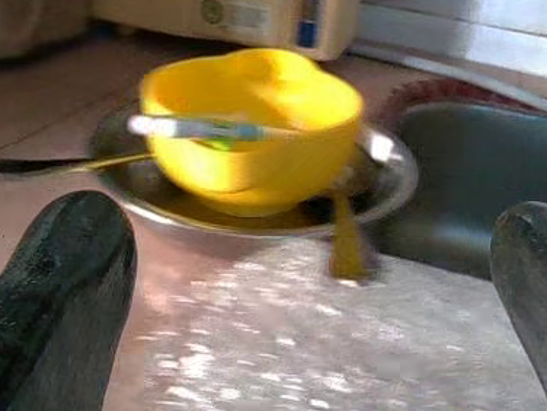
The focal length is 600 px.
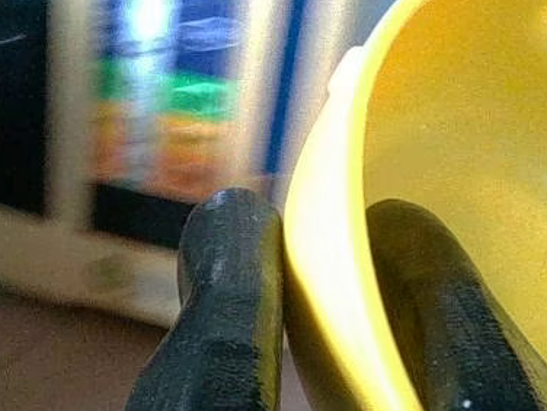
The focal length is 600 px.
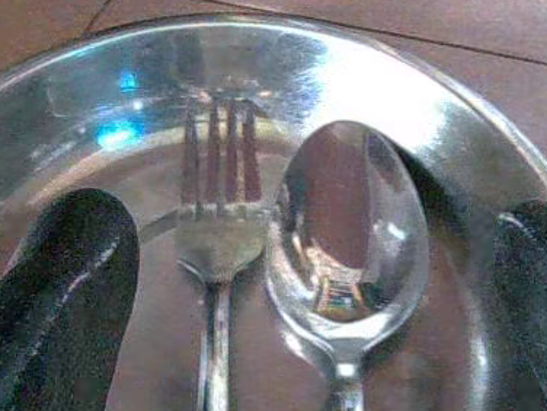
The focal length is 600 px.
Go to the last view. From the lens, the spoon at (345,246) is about 13.8 centimeters away.
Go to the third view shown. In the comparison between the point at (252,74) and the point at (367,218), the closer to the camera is the point at (367,218).
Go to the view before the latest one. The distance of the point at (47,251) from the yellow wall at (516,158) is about 24.5 centimeters.
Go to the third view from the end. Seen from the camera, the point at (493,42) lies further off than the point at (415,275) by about 32.6 centimeters.
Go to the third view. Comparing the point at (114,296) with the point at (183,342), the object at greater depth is the point at (183,342).
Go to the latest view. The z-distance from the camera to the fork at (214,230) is 14.9 centimeters.
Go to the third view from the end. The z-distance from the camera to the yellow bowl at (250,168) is 24.4 centimeters.
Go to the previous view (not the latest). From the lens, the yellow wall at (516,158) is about 14.6 centimeters away.
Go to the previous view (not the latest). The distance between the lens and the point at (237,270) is 7.2 centimeters.
